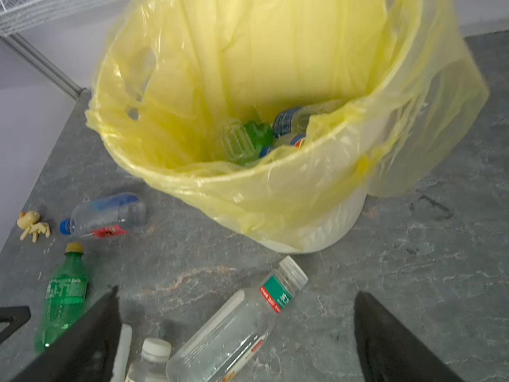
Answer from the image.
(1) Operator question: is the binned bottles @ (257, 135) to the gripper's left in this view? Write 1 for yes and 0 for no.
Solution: 0
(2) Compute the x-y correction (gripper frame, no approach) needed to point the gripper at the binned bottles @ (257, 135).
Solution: 3.9 centimetres to the right, 8.3 centimetres down
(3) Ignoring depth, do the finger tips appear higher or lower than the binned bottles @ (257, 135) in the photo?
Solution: lower
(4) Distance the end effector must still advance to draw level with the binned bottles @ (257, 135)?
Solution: 33.8 centimetres
